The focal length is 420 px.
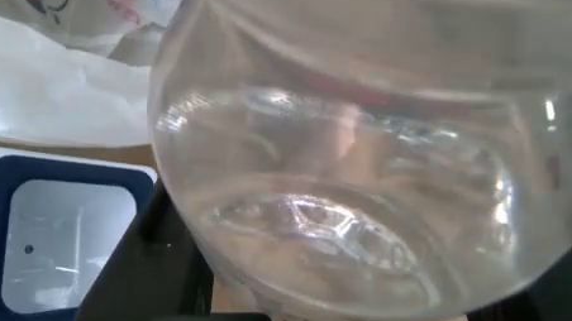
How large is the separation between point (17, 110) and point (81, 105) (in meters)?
0.03

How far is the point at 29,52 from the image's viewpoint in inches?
7.93

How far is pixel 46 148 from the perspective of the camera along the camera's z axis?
24.0 centimetres

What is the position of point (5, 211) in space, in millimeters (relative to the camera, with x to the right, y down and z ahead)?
(-140, 26, 207)

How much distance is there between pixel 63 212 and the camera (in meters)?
0.23

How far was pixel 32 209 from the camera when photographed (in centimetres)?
21.7

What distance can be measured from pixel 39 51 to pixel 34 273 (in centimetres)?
11.4

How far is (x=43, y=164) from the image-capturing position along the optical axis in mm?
223

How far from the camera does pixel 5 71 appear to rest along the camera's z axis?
192mm

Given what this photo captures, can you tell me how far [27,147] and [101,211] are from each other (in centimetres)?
5.5

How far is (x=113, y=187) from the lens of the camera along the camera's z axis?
254 mm

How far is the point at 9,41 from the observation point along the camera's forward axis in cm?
19.3

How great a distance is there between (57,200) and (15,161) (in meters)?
0.03

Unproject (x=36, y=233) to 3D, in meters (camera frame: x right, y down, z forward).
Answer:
(-0.131, 0.038, 0.217)

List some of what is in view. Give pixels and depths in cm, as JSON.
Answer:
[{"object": "scanner", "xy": [23, 245], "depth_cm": 21.2}]
